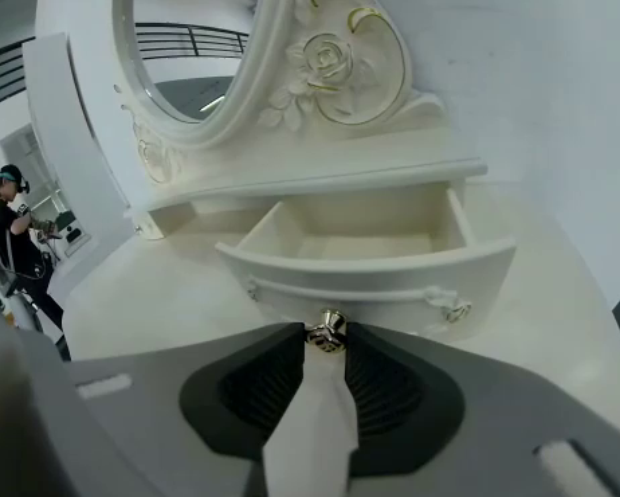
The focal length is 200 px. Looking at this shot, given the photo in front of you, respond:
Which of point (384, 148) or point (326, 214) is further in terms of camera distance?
point (384, 148)

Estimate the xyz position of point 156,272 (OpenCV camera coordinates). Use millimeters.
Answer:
(-273, 46, 319)

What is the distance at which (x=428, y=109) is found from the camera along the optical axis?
0.559ft

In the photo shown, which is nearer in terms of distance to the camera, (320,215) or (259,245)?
(259,245)

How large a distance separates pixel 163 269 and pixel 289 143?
300 mm

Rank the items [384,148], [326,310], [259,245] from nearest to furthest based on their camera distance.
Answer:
[326,310], [259,245], [384,148]

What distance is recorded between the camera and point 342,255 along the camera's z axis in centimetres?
19.3

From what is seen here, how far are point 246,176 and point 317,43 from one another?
0.589 ft

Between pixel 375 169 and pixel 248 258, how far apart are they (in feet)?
0.328

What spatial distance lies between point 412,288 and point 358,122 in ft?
0.683

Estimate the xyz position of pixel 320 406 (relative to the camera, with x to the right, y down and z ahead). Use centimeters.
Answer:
(0.5, 9.8, 10.9)

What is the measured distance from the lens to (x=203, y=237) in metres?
0.368

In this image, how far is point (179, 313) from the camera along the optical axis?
216 mm

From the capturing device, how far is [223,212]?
0.429m

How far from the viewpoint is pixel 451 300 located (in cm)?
9.3

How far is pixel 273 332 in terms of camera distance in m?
0.090

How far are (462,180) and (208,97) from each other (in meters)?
0.435

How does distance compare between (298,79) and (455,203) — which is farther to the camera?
(298,79)

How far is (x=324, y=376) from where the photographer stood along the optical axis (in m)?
0.124

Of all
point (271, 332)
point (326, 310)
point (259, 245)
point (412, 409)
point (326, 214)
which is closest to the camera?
point (412, 409)

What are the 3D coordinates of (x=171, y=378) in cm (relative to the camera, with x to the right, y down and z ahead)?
(-4.2, 3.9, 5.0)

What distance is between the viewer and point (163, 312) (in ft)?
0.743

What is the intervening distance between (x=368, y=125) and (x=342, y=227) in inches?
5.28
